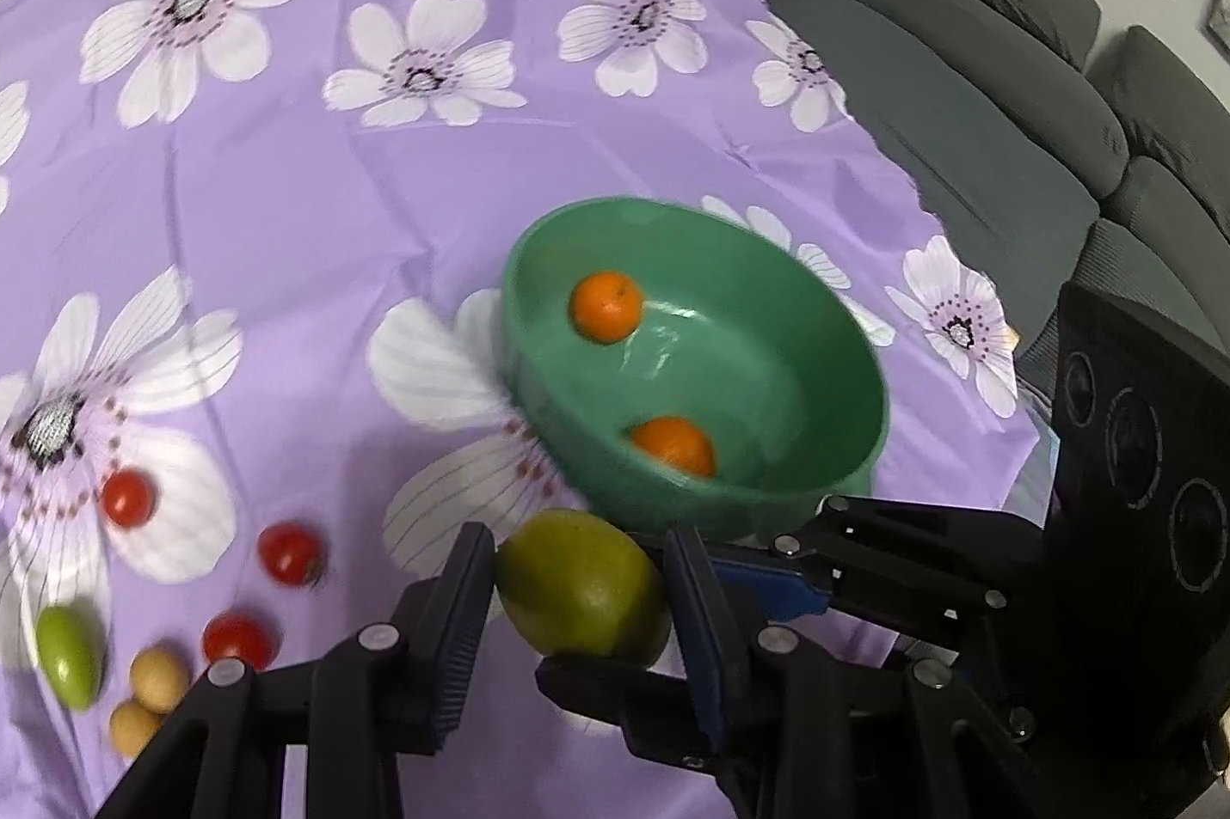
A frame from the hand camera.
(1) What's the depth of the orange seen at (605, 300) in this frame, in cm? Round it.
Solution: 29 centimetres
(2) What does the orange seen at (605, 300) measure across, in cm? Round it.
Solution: 4 centimetres
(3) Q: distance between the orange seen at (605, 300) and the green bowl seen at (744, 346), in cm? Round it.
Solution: 10 centimetres
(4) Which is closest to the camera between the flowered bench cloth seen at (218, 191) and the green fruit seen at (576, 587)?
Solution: the green fruit
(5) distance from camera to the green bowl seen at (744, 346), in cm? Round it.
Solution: 33 centimetres
